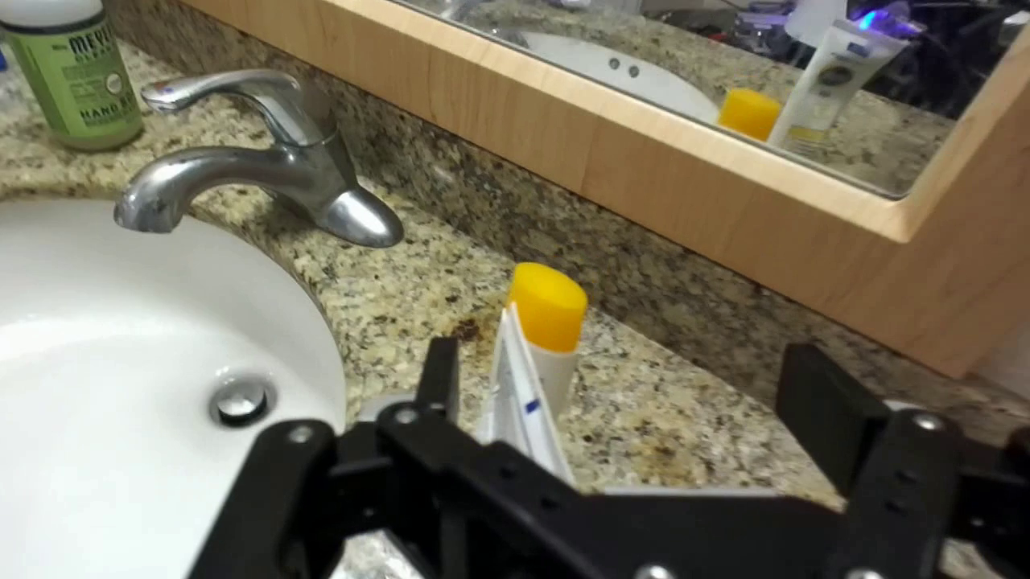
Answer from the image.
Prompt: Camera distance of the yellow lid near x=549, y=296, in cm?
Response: 25.2 centimeters

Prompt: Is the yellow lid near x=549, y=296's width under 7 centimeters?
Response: yes

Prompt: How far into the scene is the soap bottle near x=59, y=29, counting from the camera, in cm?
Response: 42.0 centimeters

